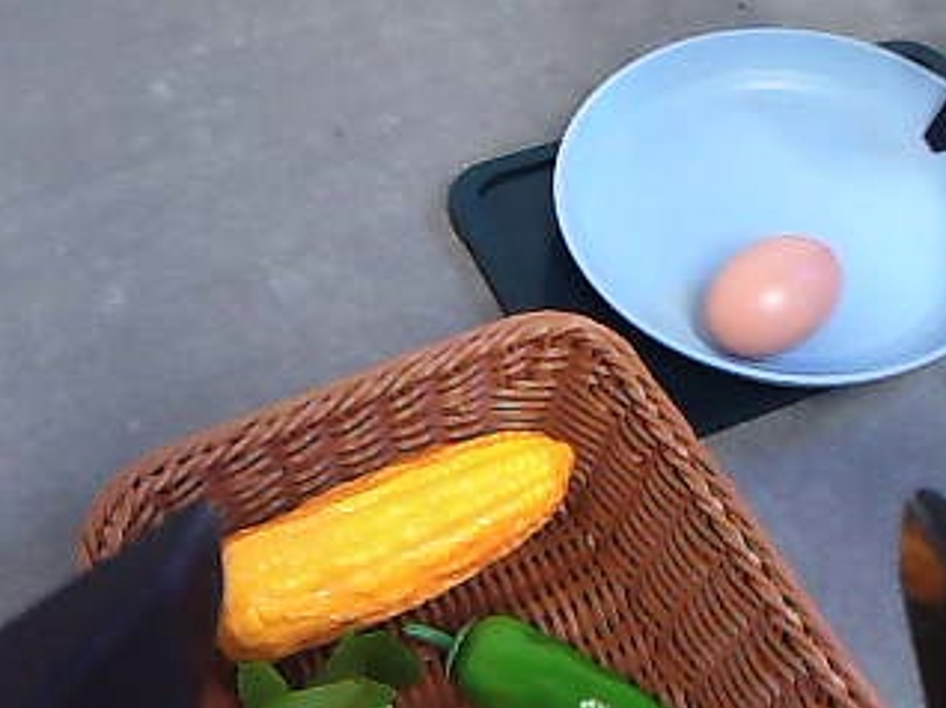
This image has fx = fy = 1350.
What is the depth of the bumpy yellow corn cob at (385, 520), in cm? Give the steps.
Actual size ≈ 4.7 cm
Edges: (366, 473), (421, 605)
Size in the image = √((421 - 366)² + (605 - 473)²) = 143 px
Depth = focal length · actual size / size in the image = 1350 · 4.7 / 143 = 44.4 cm
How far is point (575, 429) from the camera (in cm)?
50.1
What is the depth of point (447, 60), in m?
0.68
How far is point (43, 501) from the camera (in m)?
0.51
